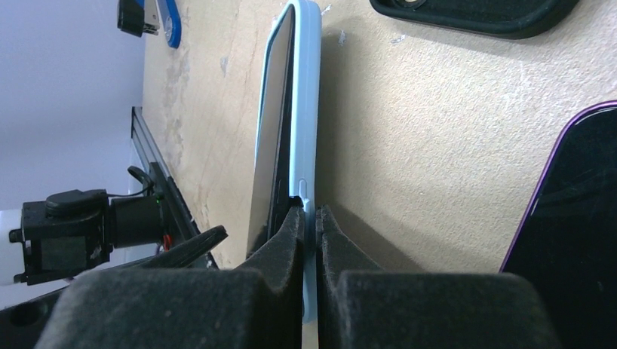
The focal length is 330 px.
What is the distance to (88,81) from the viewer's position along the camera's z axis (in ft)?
1.811

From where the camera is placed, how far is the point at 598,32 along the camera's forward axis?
0.277 feet

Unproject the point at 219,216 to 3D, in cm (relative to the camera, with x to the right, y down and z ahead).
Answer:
(-8.4, 4.0, 30.9)

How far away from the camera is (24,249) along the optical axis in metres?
0.313

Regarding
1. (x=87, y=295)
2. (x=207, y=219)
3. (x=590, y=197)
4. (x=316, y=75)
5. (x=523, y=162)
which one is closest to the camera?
(x=87, y=295)

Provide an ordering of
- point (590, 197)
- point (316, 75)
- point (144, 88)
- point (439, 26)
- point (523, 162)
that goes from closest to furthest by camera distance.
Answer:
point (590, 197), point (523, 162), point (439, 26), point (316, 75), point (144, 88)

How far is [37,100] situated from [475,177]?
0.655 meters

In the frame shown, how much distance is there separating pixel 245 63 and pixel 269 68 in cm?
8.8

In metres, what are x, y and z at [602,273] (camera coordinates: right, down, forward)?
(0.073, 0.025, 0.079)

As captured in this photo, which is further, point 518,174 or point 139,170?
point 139,170

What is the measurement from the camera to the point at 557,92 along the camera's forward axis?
3.63 inches

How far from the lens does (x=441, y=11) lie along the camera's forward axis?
115mm

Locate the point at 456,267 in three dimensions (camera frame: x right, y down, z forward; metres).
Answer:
(0.055, 0.034, 0.119)

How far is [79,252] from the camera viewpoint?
0.340 m

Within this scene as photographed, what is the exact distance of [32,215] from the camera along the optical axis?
1.069ft

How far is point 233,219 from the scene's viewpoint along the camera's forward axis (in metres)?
0.283

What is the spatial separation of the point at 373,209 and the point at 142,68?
579 mm

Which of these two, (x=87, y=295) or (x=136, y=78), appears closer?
(x=87, y=295)

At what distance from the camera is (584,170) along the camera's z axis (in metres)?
0.080

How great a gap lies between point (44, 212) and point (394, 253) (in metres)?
0.363

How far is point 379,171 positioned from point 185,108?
11.70 inches

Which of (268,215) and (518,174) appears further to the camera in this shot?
(268,215)

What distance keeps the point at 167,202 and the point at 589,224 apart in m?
0.412
